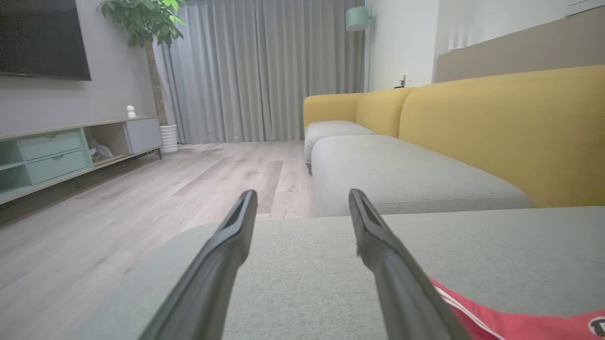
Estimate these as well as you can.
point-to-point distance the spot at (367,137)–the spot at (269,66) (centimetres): 257
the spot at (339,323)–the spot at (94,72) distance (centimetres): 302
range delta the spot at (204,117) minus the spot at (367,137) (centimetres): 212
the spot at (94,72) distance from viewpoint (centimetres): 213
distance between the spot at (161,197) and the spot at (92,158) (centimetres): 94
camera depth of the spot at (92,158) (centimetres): 191
